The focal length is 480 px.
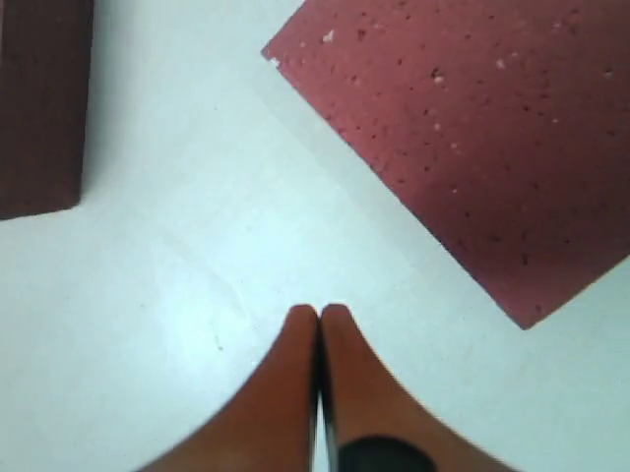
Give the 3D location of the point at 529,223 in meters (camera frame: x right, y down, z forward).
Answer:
(0.062, 0.003, 0.141)

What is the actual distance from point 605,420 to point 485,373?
4.8 centimetres

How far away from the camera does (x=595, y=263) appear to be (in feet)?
0.450

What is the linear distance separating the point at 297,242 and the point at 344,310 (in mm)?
102

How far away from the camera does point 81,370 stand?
245 mm

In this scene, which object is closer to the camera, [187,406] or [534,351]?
[534,351]

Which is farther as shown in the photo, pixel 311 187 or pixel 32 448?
pixel 32 448

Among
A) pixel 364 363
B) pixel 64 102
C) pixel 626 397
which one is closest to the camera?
pixel 364 363

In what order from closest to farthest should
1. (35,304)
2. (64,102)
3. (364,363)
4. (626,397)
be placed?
(364,363), (626,397), (64,102), (35,304)

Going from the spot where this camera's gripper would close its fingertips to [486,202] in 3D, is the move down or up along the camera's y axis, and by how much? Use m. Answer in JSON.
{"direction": "up", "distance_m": 0.036}

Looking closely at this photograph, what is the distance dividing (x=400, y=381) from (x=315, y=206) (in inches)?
3.27

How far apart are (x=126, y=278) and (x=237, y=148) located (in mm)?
84

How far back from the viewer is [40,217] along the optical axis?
0.786 feet

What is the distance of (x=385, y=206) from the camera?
7.95 inches

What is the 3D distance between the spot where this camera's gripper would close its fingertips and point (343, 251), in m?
0.091

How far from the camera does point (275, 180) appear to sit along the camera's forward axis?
0.693ft

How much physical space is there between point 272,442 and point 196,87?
180 mm

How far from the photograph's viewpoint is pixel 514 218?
0.465ft

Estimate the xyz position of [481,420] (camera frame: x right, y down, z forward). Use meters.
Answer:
(0.070, 0.086, 0.203)

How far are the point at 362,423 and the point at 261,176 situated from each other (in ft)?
0.504

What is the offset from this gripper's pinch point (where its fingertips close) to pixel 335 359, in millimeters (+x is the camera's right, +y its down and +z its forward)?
(2, -5, -31)

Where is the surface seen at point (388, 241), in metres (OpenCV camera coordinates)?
(0.031, 0.011, 0.203)

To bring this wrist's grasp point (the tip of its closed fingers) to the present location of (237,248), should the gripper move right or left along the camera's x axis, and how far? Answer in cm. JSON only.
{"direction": "left", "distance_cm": 3.6}

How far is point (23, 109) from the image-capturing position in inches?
7.70

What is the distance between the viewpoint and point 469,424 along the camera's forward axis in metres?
0.205

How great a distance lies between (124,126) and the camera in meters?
0.225
